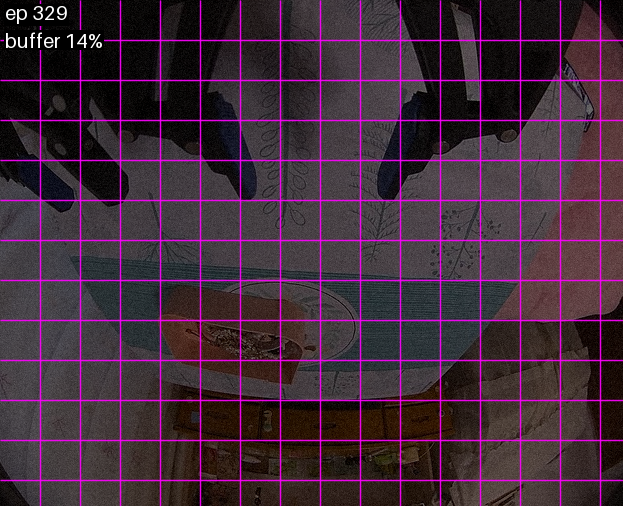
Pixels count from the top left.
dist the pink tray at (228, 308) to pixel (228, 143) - 21.4 centimeters
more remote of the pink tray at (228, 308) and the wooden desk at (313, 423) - the wooden desk
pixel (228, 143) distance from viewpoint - 7.7 centimeters
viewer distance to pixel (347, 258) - 24.3 centimeters
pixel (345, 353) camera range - 35.7 centimeters
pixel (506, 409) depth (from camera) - 72.8 centimeters
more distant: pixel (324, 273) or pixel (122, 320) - pixel (122, 320)
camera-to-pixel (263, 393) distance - 47.4 centimeters
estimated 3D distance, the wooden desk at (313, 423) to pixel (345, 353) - 67.2 centimeters
